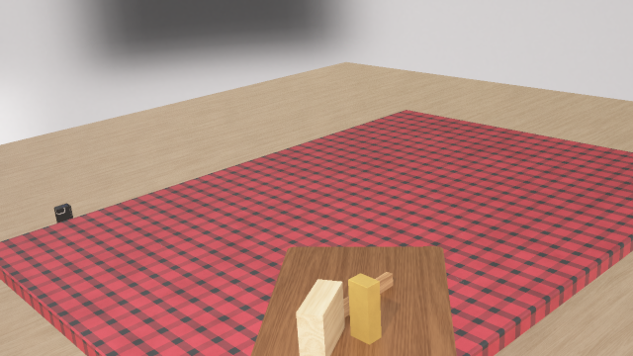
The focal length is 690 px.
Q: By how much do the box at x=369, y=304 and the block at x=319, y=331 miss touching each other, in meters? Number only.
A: 0.013
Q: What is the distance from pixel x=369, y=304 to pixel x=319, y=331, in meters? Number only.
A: 0.074
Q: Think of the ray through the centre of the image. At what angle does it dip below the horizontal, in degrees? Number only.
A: 20
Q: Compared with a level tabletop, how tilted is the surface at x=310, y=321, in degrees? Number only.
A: 90
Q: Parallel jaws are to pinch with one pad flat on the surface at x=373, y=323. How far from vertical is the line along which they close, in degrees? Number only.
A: 90
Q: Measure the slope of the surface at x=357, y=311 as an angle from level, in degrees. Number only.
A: 90
